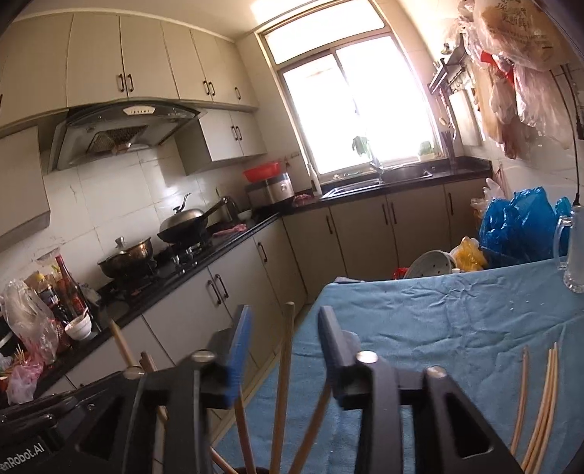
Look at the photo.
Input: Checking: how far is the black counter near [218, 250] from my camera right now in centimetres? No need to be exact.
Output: 110 cm.
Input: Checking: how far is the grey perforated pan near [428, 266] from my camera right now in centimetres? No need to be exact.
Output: 76 cm.
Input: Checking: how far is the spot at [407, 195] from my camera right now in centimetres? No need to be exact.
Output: 125 cm.
